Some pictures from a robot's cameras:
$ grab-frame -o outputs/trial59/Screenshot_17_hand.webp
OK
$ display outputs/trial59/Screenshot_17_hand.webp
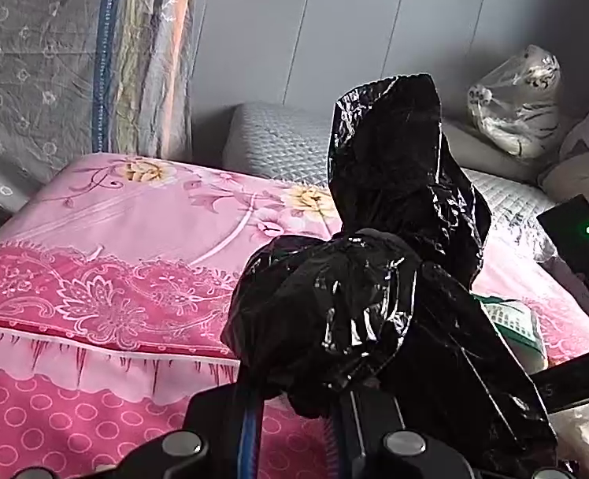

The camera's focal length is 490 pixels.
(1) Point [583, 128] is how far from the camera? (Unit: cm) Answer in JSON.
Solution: {"result_cm": 198.5}
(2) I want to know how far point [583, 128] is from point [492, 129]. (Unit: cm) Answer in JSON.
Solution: {"result_cm": 53.6}
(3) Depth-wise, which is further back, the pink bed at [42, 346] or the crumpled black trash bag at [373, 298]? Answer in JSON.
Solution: {"result": "pink bed"}
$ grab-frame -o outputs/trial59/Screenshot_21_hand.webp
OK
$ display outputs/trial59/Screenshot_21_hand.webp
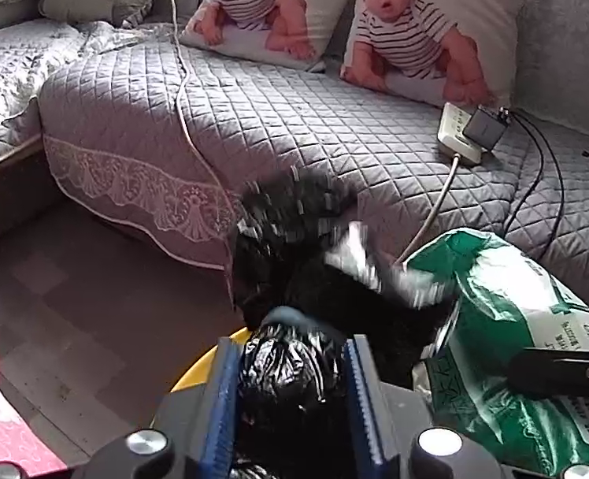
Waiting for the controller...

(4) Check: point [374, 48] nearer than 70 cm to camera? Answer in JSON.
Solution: {"result": false}
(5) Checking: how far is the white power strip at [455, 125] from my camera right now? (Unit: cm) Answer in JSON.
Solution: {"result_cm": 77.7}
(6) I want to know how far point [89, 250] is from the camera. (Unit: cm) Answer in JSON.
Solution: {"result_cm": 114.0}
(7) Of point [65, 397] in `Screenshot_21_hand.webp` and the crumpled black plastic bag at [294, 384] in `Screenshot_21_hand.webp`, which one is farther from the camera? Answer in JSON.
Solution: {"result": "point [65, 397] in `Screenshot_21_hand.webp`"}
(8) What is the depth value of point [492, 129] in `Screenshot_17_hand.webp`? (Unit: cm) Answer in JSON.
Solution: {"result_cm": 193.1}
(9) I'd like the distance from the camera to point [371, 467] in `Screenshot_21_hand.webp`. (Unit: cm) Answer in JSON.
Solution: {"result_cm": 7.4}
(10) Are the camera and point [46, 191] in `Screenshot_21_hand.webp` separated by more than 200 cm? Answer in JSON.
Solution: {"result": false}
